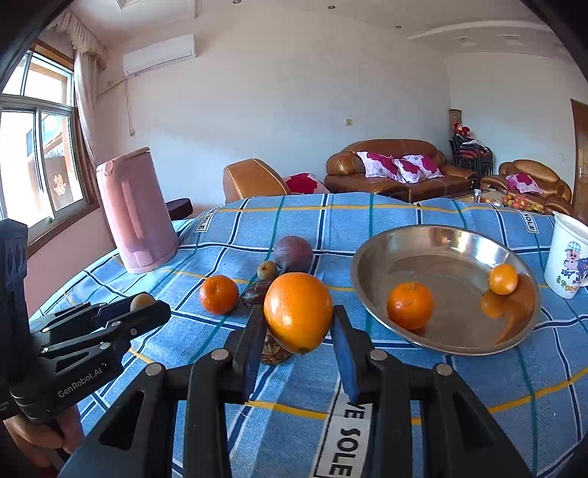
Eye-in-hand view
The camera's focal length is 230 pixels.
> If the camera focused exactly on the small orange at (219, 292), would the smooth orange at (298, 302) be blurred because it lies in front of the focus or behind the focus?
in front of the focus
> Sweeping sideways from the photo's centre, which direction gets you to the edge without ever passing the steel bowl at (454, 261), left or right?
left
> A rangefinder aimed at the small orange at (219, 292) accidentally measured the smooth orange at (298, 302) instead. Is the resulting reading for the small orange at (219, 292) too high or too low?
too low
